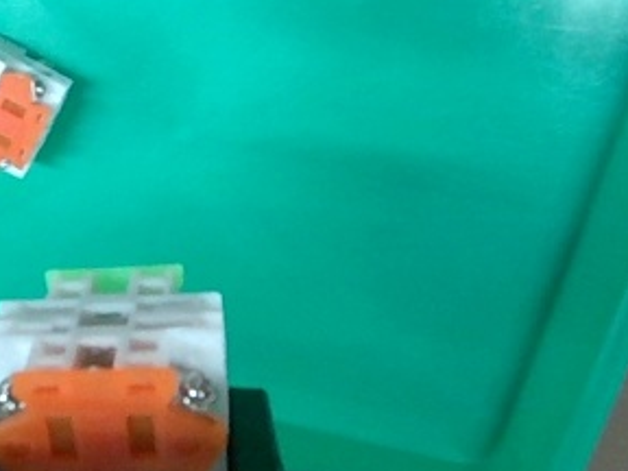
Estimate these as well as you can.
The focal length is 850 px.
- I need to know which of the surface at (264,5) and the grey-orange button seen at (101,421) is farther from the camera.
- The surface at (264,5).
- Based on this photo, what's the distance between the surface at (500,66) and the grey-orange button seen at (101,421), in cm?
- Approximately 22.0 centimetres.
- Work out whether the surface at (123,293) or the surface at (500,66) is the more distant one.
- The surface at (500,66).
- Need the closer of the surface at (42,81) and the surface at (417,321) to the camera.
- The surface at (42,81).
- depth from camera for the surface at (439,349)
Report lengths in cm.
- Approximately 34.0 centimetres.
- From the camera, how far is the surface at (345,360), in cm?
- Approximately 33.8 centimetres.
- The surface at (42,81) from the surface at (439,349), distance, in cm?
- Approximately 18.0 centimetres.
